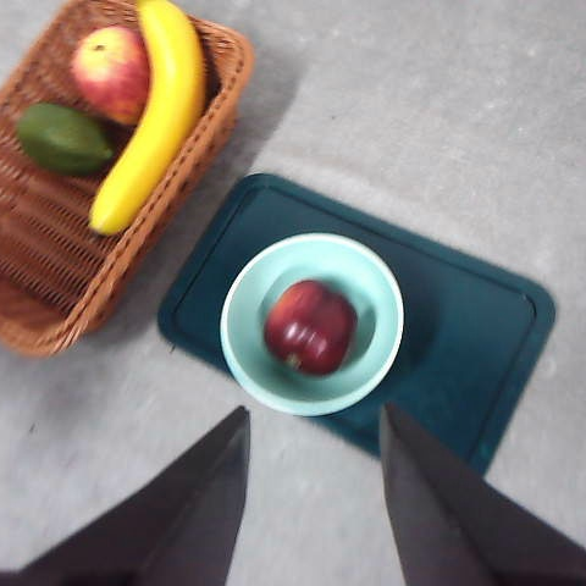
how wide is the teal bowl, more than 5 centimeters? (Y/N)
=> Y
